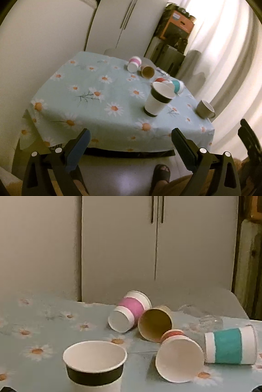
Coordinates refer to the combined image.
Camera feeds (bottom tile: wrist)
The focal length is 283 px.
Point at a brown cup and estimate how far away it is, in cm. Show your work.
Position in the image: (155, 323)
Endpoints: (142, 337), (165, 311)
Size in pixels = sqrt((165 - 142)**2 + (337 - 311)**2) = 35 px
Real size ~ 7.2 cm
Depth = focal length * real size / size in pixels = 283 * 7.2 / 35 = 58.2 cm
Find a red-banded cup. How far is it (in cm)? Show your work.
Position in the image: (178, 357)
Endpoints: (163, 378), (192, 339)
Size in pixels = sqrt((192 - 163)**2 + (378 - 339)**2) = 49 px
Real size ~ 7.6 cm
Depth = focal length * real size / size in pixels = 283 * 7.6 / 49 = 43.9 cm
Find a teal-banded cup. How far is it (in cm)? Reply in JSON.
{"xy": [230, 345], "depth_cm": 45.8}
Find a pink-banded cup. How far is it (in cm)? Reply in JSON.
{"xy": [129, 311], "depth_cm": 60.0}
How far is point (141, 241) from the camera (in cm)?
175.6
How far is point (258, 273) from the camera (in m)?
1.30
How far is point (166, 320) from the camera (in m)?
0.56
